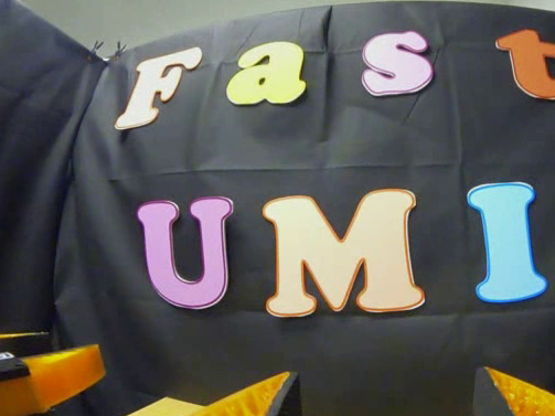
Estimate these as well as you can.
I'm wondering how far the spot at (419, 363) is from the spot at (354, 295). (in millimeters) Digits only. 241
Let me know the depth of the spot at (478, 85). (in millimeters) Digits only. 829
Along the viewing direction, how far away is the spot at (491, 164) in millimeters? Digits only. 763
Camera distance of the spot at (369, 404) in millimeters? Digits only. 709
